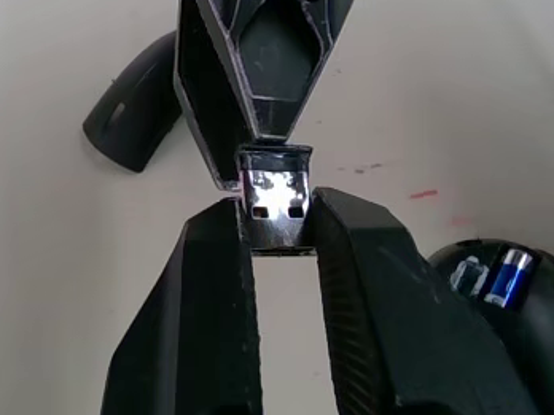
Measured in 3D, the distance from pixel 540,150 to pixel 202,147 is twenty-two centimetres.
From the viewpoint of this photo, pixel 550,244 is twenty-seven centimetres away.
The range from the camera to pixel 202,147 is twelve centimetres.
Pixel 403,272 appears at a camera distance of seven centimetres.
